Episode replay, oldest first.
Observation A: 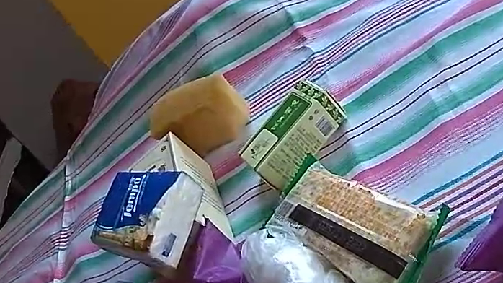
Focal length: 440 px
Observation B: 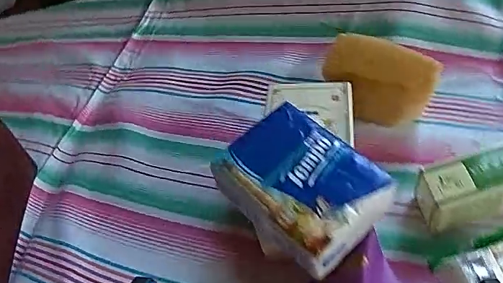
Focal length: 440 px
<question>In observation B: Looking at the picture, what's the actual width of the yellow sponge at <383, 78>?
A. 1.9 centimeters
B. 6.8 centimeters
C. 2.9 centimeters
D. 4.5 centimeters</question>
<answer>B.</answer>
